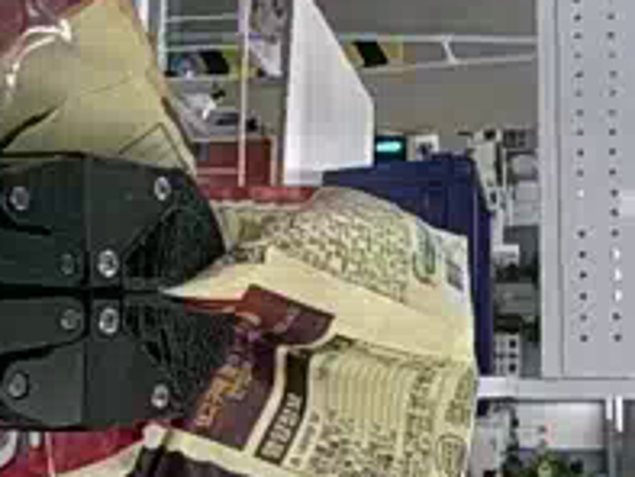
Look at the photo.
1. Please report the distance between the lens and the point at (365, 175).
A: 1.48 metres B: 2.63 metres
A
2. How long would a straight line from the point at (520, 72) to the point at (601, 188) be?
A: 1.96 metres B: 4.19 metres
A
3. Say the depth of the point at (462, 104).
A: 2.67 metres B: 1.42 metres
A
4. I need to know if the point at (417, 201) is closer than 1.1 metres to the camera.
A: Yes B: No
B
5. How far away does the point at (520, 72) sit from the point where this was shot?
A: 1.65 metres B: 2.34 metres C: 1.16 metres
B
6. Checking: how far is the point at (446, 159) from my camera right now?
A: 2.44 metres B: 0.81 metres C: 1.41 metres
C
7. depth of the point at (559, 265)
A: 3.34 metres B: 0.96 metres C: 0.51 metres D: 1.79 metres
C
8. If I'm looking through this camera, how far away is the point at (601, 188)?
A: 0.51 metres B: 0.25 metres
A
